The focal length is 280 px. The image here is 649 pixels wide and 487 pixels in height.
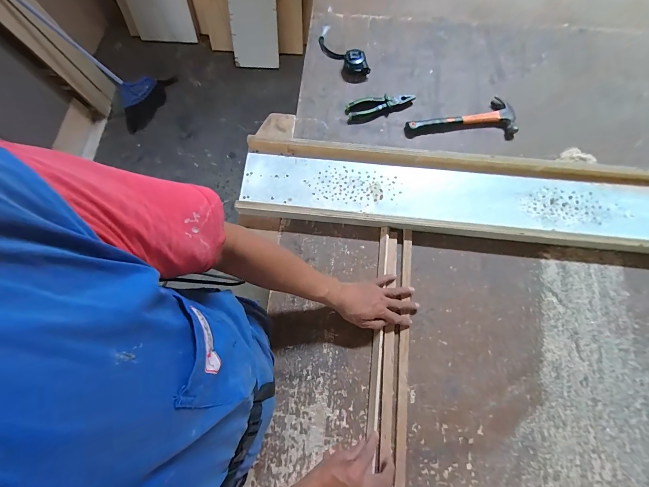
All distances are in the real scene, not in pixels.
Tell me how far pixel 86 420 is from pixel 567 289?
802 millimetres

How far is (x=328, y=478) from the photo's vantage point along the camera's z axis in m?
0.46

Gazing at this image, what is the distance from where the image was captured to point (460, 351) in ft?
1.91

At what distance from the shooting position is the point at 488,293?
609mm

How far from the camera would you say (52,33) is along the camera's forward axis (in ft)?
4.07

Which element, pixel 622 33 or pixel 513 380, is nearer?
pixel 513 380

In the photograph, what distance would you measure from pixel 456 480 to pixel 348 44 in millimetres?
1020

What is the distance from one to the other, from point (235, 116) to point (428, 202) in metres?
1.48

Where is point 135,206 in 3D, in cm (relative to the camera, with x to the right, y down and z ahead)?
(-16.3, -3.2, 23.9)

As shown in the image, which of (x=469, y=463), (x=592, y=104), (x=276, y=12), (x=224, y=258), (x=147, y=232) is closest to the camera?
(x=147, y=232)

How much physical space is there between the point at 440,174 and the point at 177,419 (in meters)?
0.65

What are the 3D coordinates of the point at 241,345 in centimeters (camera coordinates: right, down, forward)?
(-11.1, 13.6, 37.0)

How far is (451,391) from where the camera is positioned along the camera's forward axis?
1.841ft

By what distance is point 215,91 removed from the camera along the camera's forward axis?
169.6cm

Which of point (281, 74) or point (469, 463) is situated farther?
point (281, 74)

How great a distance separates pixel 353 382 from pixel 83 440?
1.626 feet

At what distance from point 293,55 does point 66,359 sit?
6.325ft

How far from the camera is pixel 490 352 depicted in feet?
1.90

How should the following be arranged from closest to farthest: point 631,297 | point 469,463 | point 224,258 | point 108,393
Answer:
point 108,393, point 224,258, point 469,463, point 631,297

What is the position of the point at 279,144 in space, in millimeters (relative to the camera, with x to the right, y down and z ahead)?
(-109, -237, 661)

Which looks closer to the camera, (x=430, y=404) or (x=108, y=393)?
(x=108, y=393)

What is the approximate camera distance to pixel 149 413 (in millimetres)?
191

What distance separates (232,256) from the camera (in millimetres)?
405
